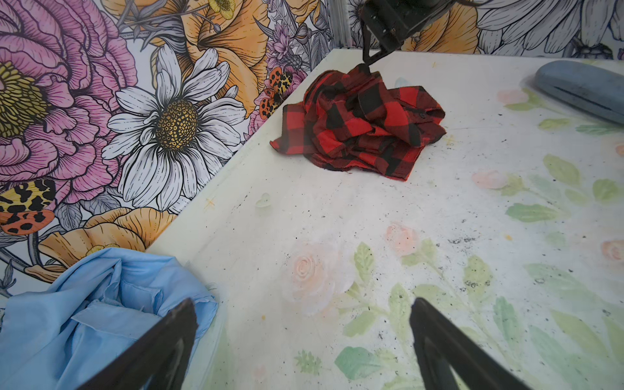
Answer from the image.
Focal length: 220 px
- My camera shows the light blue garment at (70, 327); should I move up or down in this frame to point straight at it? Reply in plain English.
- The answer is down.
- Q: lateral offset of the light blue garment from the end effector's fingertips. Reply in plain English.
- Estimate: 30.8 centimetres to the left.
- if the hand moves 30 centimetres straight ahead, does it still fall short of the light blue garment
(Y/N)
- N
